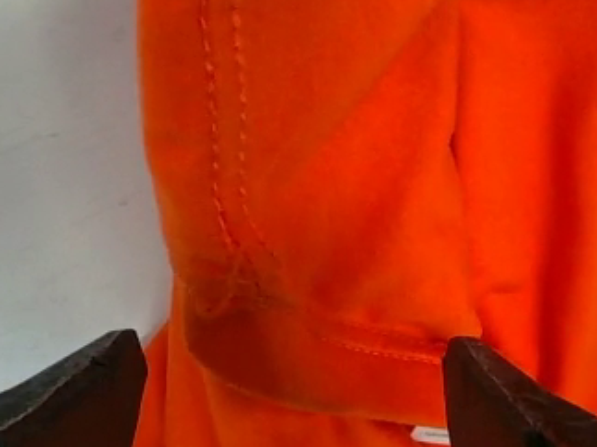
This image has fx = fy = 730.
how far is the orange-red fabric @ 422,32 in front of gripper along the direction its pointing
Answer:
0.073 m or so.
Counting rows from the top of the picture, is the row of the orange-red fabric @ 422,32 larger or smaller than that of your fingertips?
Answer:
The row number is smaller for the orange-red fabric @ 422,32.
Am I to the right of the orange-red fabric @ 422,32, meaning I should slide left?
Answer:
No
